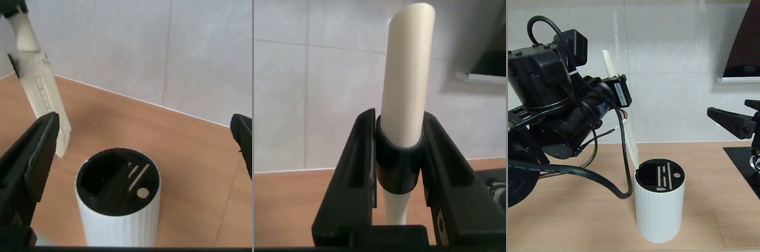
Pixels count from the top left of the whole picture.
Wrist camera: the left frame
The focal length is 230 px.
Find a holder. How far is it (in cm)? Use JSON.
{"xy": [117, 224], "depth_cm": 35.4}
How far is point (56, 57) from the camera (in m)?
1.045
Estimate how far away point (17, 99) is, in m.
1.026
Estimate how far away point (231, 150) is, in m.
0.748
